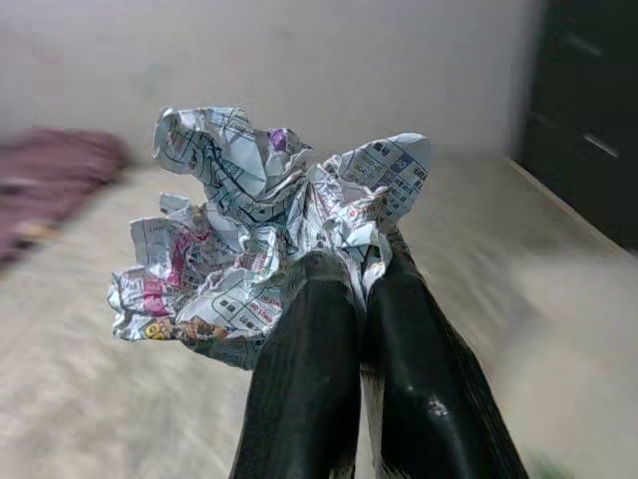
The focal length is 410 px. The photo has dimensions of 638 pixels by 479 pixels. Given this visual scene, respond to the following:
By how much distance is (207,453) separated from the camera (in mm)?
454

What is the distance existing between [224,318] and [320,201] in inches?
1.64

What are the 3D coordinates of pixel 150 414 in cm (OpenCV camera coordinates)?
(-20.9, 21.9, 50.5)

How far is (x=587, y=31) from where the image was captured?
84.9 cm

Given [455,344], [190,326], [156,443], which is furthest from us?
[156,443]

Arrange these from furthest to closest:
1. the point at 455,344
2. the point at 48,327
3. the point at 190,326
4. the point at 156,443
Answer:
the point at 48,327
the point at 156,443
the point at 190,326
the point at 455,344

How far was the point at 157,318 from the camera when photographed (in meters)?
0.12

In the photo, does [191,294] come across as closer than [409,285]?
No

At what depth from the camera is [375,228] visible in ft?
0.27

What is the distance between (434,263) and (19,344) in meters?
0.70

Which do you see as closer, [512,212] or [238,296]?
[238,296]

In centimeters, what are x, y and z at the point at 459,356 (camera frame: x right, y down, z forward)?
(2.2, 1.8, 6.3)

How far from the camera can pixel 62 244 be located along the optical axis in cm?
89.5

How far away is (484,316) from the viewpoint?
61.7 centimetres

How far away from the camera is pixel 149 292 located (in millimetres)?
126

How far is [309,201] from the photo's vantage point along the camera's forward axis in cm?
11.6

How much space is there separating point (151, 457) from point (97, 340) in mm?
247

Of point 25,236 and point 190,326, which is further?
point 25,236

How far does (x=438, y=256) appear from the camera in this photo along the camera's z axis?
30.41 inches

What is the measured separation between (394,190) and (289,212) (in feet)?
0.11

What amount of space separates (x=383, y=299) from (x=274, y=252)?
57 millimetres

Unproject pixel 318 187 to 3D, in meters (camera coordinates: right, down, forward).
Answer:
(0.000, -0.014, 0.116)

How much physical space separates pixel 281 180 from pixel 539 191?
1004 millimetres
